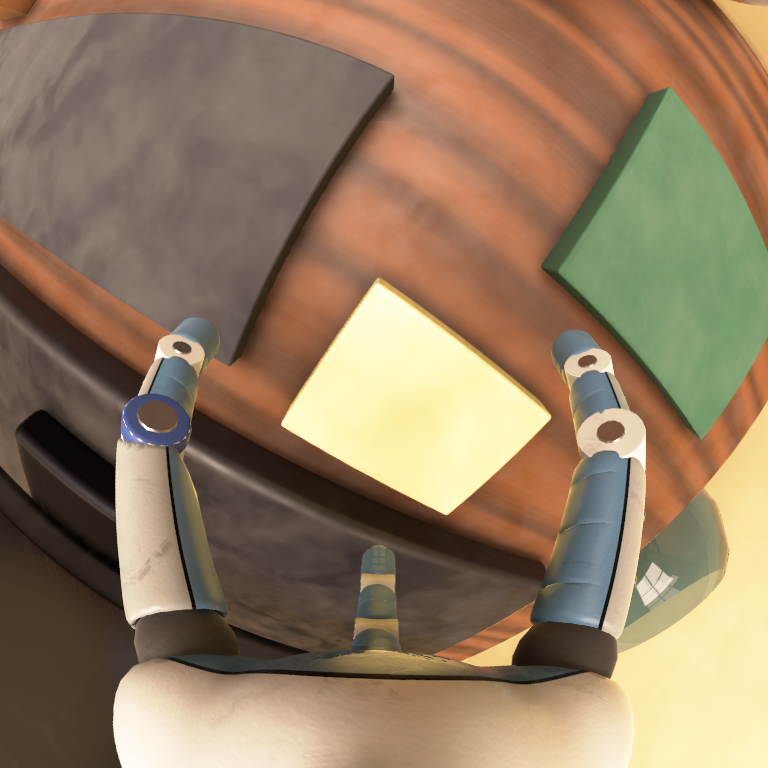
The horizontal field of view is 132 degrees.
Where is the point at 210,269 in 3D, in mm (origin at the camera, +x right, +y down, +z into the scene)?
(-91, -60, 153)

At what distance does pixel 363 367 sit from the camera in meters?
0.172

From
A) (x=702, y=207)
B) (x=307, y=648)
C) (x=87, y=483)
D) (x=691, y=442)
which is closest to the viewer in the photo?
(x=702, y=207)

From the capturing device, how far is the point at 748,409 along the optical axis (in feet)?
0.679

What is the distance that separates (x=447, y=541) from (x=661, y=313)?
0.724 feet

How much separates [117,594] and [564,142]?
427mm

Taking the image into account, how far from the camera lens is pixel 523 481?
235 mm

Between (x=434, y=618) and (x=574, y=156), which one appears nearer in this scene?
(x=574, y=156)

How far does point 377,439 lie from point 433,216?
0.418 feet

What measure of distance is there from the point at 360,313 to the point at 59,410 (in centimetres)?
24.4

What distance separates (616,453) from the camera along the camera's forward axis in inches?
2.34

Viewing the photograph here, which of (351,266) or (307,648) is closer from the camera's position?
(351,266)

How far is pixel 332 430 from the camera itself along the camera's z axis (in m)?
0.189

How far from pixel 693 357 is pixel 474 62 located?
0.761ft

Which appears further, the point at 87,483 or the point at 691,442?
the point at 691,442

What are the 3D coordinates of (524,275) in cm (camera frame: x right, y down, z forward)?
(7.9, -6.1, 17.0)

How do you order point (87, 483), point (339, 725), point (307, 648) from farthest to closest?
point (307, 648), point (87, 483), point (339, 725)

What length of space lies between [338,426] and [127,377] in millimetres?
152

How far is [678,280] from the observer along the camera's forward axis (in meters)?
0.140

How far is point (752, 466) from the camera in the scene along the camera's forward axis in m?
0.678

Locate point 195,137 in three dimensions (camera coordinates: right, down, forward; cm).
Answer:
(-9.8, -12.8, 12.1)

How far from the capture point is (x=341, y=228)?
0.530 ft

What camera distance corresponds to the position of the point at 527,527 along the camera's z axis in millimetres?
259
